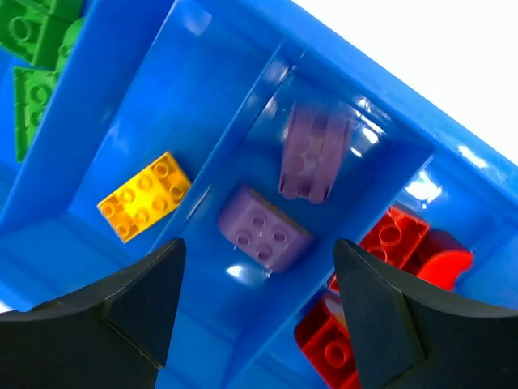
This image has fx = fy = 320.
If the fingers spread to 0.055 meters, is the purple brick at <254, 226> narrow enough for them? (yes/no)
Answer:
Yes.
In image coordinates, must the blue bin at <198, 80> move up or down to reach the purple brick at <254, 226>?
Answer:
Down.
